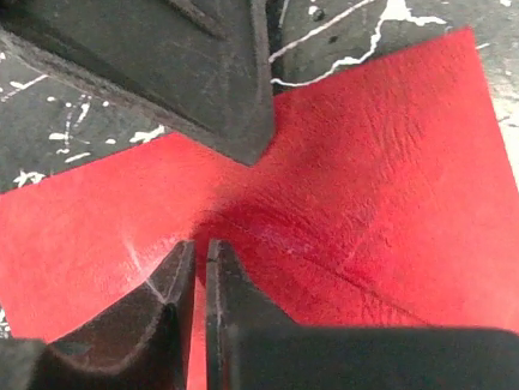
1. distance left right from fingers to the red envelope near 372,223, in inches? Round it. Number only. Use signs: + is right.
2
